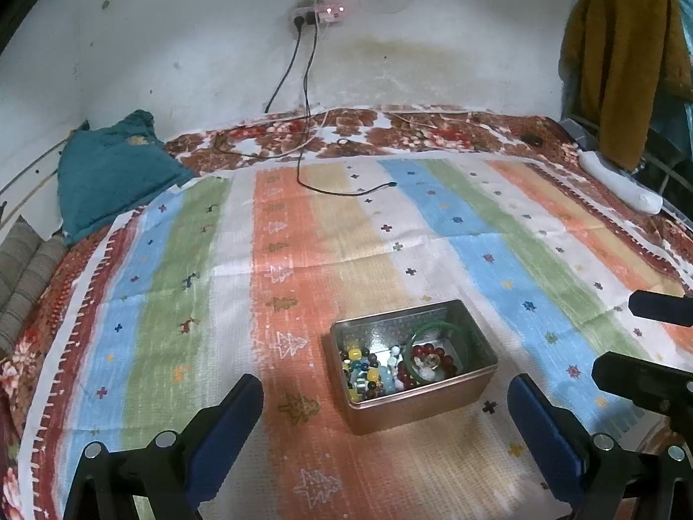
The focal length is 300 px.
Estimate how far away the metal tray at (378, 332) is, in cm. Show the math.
Actual size ≈ 10.9 cm
Opposite edges: (401, 310), (426, 417)
Apparent size = √((426 − 401)² + (417 − 310)²) = 110 px
Distance from the camera = focal length × actual size / apparent size = 300 × 10.9 / 110 = 29.7 cm
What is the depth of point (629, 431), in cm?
25.0
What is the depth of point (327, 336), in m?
0.35
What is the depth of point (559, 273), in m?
0.47
